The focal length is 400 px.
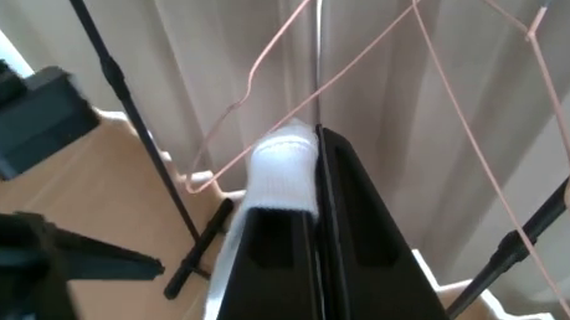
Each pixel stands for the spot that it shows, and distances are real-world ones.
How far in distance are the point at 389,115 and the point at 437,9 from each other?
0.272m

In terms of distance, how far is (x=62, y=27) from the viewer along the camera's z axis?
4.147 feet

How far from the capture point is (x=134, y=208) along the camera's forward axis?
61.78 inches

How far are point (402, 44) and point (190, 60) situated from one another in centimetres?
52.6

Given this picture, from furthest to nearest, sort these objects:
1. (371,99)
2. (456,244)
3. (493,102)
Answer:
(456,244)
(371,99)
(493,102)

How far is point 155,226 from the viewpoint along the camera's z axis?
1516 mm

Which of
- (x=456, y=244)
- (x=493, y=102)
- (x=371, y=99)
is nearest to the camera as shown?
(x=493, y=102)

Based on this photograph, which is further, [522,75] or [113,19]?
[113,19]

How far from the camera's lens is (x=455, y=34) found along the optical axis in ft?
2.003

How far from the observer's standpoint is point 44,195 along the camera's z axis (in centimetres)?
163.7

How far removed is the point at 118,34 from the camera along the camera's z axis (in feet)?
3.569

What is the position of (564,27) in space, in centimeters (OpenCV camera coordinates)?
(35.8, -17.0, 51.5)

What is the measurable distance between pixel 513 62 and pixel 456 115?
0.164 meters

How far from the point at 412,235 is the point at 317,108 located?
52.6cm

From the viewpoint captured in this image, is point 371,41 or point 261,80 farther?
point 261,80

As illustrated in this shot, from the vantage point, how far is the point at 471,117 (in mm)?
735

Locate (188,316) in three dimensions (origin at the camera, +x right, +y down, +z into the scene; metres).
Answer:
(-0.317, 0.515, 1.308)

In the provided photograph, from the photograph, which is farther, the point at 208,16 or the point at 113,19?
the point at 113,19

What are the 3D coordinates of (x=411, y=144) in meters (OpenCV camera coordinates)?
(0.260, -0.032, 0.828)

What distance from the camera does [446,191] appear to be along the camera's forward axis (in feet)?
3.110

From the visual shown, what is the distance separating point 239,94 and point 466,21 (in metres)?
0.553

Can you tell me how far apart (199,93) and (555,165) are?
2.654ft

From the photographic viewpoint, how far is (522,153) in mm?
679
